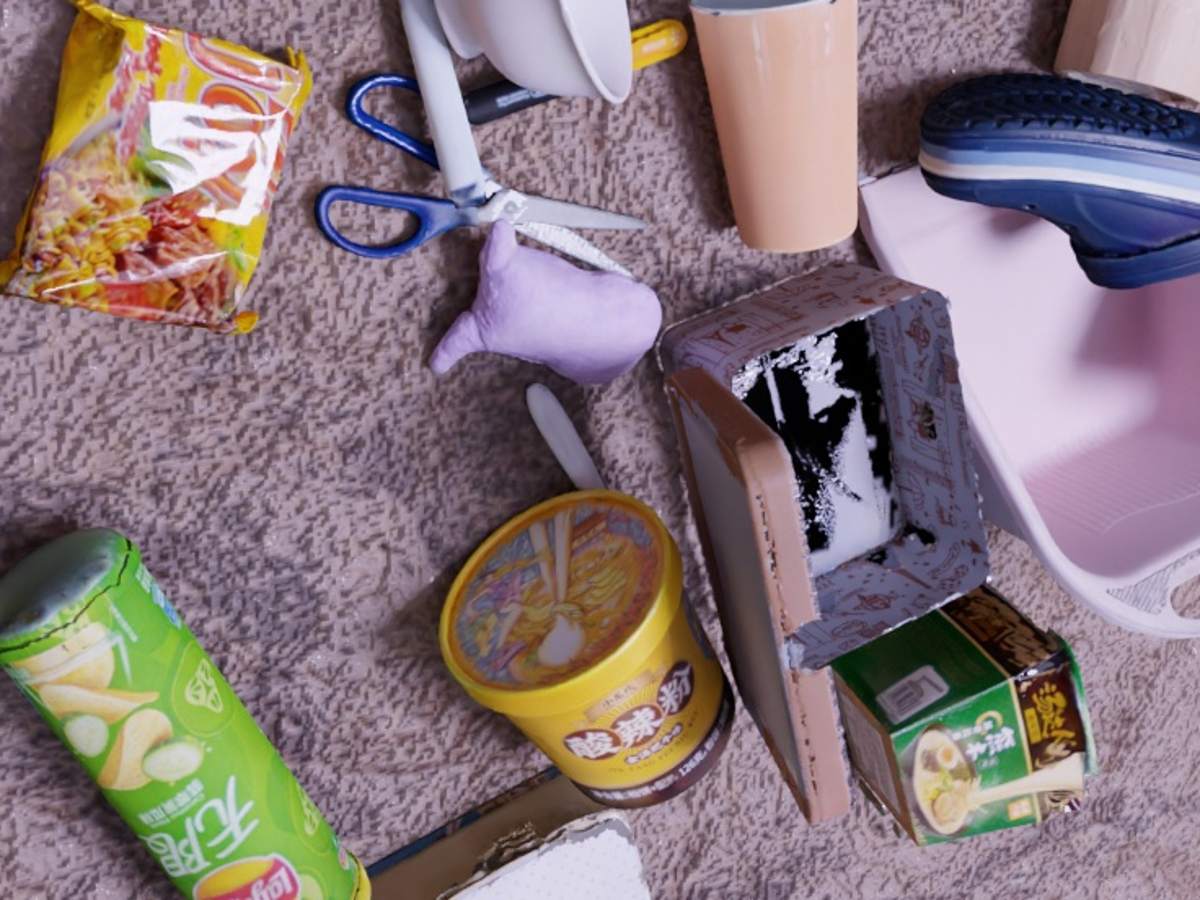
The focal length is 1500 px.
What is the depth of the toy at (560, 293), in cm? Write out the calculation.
Endpoints: (479, 258), (657, 339)
Physical span ~ 9.2 cm
Apparent span = sqrt((657 - 479)**2 + (339 - 258)**2) = 196 px
Depth = focal length * physical span / apparent span = 1500 * 9.2 / 196 = 70.4 cm
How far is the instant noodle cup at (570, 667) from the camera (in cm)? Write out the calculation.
Endpoints: (526, 508), (641, 808)
Physical span ~ 15.3 cm
Apparent span = sqrt((641 - 526)**2 + (808 - 508)**2) = 321 px
Depth = focal length * physical span / apparent span = 1500 * 15.3 / 321 = 71.5 cm
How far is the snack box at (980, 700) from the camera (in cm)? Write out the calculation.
Endpoints: (983, 585), (1034, 825)
Physical span ~ 13.6 cm
Apparent span = sqrt((1034 - 983)**2 + (825 - 585)**2) = 245 px
Depth = focal length * physical span / apparent span = 1500 * 13.6 / 245 = 83.3 cm
